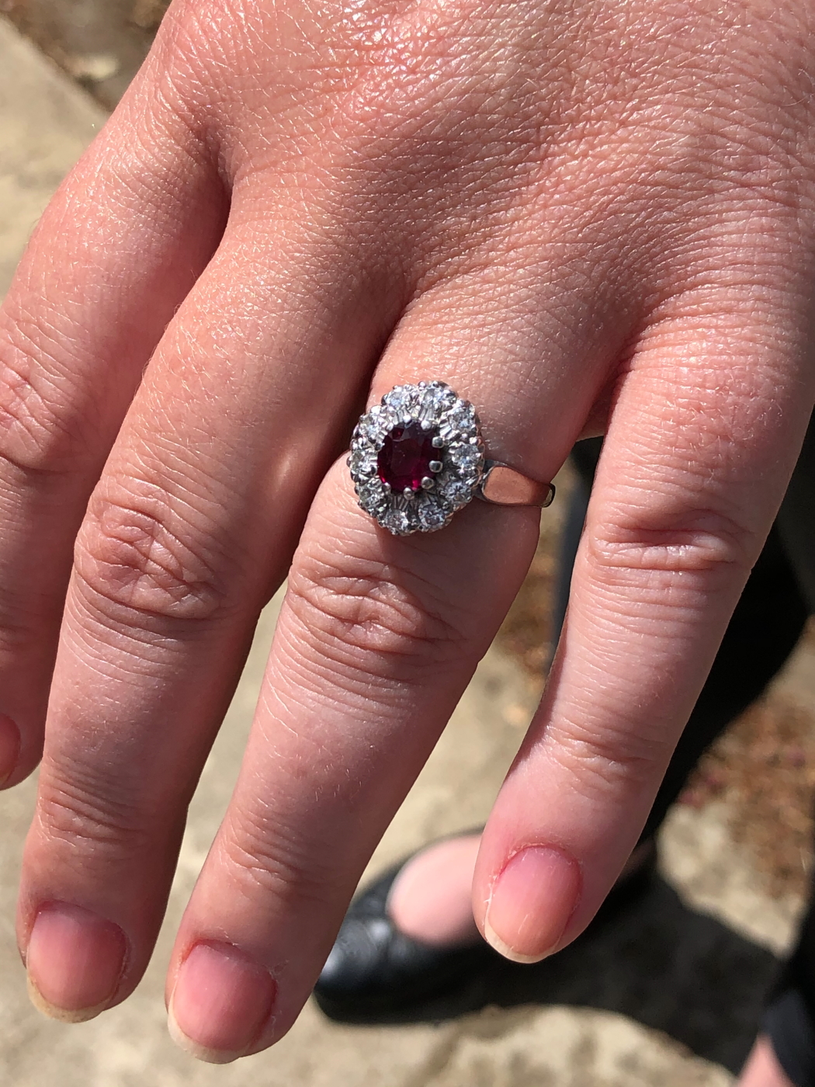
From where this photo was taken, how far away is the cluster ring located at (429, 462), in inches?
4.6
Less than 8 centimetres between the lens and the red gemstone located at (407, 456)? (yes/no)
No.
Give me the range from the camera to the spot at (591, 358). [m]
0.120
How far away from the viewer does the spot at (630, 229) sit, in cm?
11.9
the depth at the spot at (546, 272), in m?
0.120
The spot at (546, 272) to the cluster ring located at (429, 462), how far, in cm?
2.2
